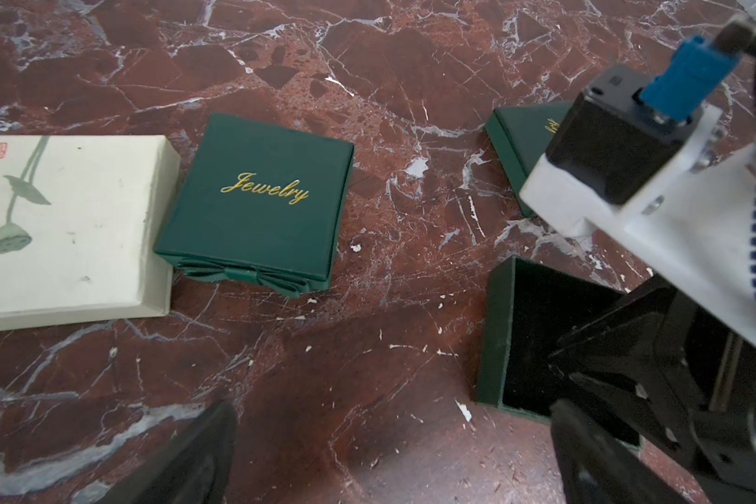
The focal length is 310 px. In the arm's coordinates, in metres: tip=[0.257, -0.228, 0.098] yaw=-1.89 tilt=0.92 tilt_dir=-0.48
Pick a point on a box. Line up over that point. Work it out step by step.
Box: pixel (496, 341)
Going straight down, the gripper lands at: (363, 408)
Gap right in the image ≈ 0.071 m
Gap up in the image ≈ 0.032 m
Image right, in the arm's axes = (cos(yaw), sin(yaw)) = (cos(-1.89), sin(-1.89)) = (-0.314, -0.949)
Image up, in the arm's axes = (-sin(yaw), cos(yaw)) = (0.949, -0.314)
Move = gap right × image right + gap up × image up = 0.071 × (-0.314, -0.949) + 0.032 × (0.949, -0.314) = (0.008, -0.077) m
Target = tip + move = (0.257, -0.228) + (0.008, -0.077) = (0.265, -0.305) m
Length of the move = √(0.008² + (-0.077)²) = 0.077 m
Lined up before the move (within 0.02 m)? 0.077 ≥ 0.02, so no
